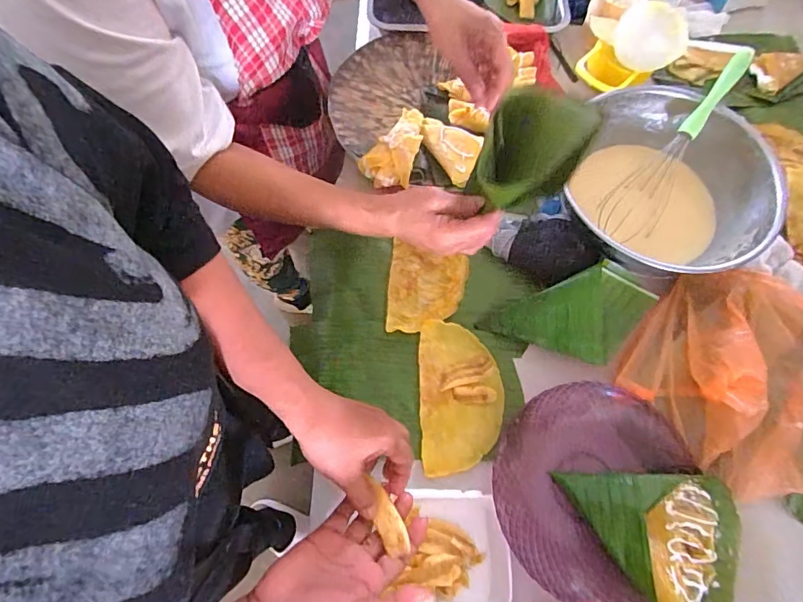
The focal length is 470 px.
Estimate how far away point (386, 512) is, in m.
0.401
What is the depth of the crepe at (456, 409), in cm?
52.8
